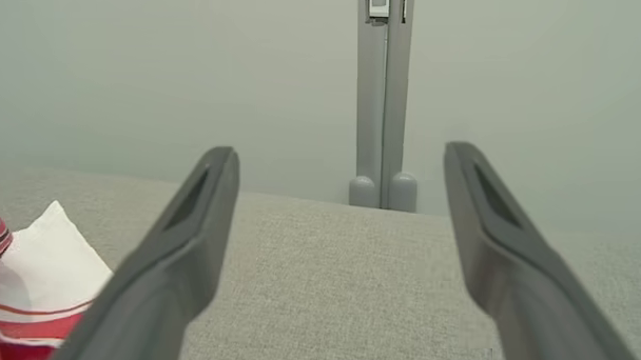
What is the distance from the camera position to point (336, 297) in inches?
13.54

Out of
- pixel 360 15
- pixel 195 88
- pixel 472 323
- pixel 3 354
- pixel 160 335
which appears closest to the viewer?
pixel 160 335

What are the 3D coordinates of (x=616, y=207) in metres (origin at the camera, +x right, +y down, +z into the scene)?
(0.402, 0.037, 0.704)

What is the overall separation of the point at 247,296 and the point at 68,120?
0.644 metres

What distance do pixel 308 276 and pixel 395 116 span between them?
40.4cm

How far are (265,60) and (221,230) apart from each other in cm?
64.7

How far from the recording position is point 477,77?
664mm

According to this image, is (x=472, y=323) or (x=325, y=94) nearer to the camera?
(x=472, y=323)

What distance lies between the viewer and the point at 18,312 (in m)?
0.324

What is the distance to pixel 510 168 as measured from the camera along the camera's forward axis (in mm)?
708

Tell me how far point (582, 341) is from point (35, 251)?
395 millimetres

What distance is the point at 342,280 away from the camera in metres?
0.358

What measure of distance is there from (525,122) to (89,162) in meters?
0.688

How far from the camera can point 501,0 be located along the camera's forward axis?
2.006 ft

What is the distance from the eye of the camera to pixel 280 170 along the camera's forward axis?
31.00 inches

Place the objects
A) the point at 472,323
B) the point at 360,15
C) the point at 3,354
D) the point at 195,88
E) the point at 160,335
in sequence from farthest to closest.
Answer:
the point at 195,88 → the point at 360,15 → the point at 472,323 → the point at 3,354 → the point at 160,335

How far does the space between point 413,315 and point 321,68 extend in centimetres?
44.4

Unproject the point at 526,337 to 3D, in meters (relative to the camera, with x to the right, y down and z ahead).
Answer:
(0.028, 0.021, 0.073)

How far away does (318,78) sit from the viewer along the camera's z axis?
0.708 m

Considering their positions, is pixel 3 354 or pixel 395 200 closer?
pixel 3 354

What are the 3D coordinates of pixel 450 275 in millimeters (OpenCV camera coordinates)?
(91, 65, 368)

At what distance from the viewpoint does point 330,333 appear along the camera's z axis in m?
0.314
